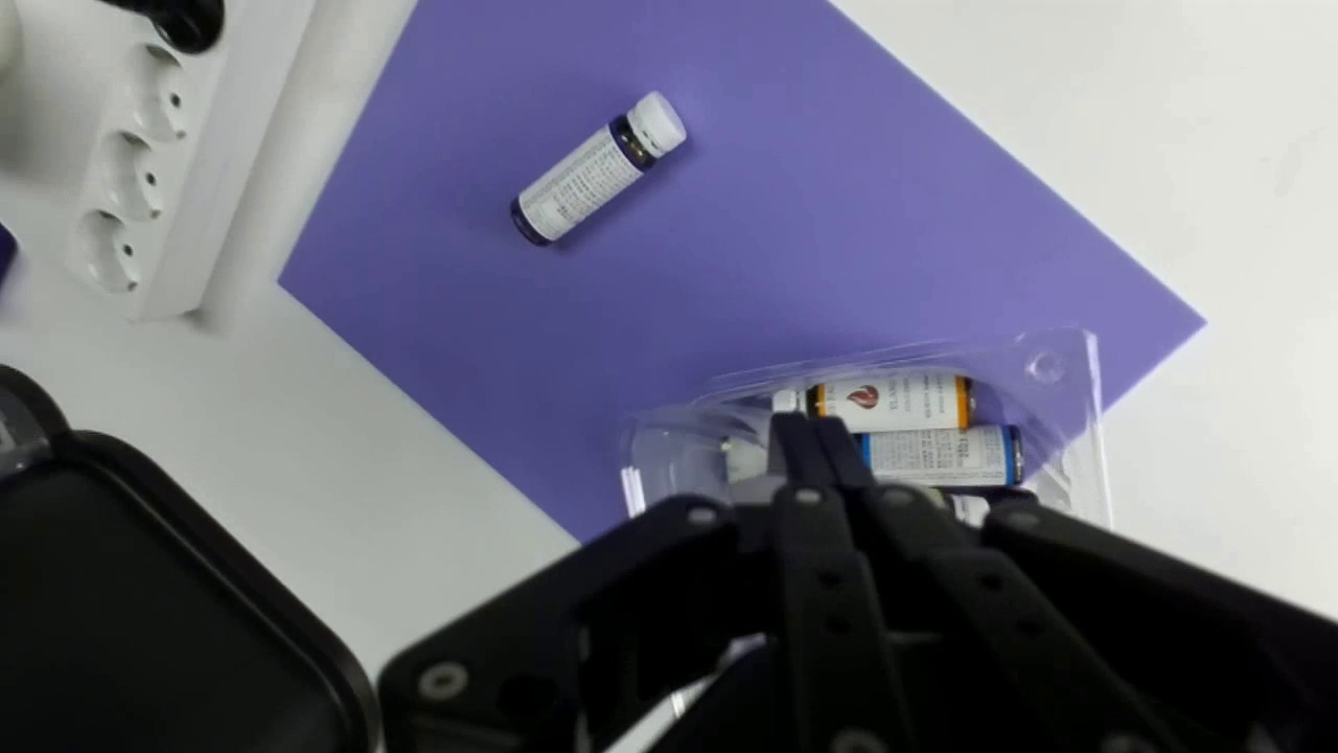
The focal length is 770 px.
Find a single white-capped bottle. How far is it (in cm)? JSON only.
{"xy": [586, 182], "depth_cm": 31.0}
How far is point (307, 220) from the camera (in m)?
0.38
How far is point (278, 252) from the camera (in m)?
0.39
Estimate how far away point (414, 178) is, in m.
0.36
